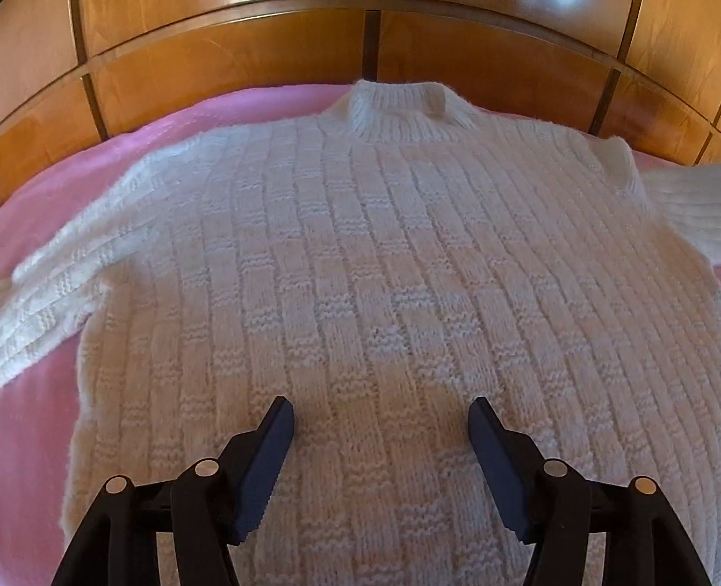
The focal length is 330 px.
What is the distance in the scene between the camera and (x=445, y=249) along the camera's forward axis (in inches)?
6.81

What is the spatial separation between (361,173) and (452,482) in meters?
0.188

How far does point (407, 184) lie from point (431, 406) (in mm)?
142

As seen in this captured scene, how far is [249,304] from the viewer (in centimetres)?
15.3

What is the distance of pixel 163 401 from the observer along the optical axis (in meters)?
0.122

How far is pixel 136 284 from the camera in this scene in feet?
0.530

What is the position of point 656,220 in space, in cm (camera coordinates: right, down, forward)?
(25.5, -7.1, 19.8)

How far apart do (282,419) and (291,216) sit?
0.403 feet

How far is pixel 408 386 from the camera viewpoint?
127 millimetres

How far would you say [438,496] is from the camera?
0.324 feet

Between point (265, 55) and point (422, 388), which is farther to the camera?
point (265, 55)

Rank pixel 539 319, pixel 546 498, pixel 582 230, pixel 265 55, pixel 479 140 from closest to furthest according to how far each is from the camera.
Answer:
pixel 546 498 → pixel 539 319 → pixel 582 230 → pixel 479 140 → pixel 265 55

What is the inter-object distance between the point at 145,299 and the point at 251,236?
71mm

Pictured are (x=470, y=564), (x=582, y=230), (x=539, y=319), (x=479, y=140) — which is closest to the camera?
(x=470, y=564)

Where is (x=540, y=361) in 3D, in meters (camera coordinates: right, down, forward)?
(0.080, 0.029, 0.131)

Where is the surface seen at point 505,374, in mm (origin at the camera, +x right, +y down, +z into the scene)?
(61, 34, 127)

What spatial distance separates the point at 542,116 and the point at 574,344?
45.3 cm

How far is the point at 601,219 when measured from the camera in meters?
0.192

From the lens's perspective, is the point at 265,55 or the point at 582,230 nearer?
the point at 582,230

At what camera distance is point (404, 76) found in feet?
1.219

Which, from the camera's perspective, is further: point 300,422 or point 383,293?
point 383,293

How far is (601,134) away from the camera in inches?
16.73

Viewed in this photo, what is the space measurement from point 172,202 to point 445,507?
23.6cm
